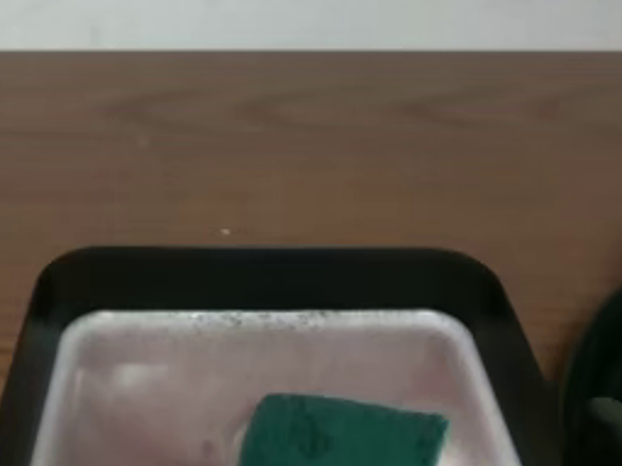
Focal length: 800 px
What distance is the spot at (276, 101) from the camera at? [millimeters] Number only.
533
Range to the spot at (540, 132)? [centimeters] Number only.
52.4
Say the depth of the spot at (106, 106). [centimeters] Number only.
50.7
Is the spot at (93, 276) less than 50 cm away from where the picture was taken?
Yes.
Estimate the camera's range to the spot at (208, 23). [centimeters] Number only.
57.2
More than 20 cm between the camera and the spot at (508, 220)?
Yes.
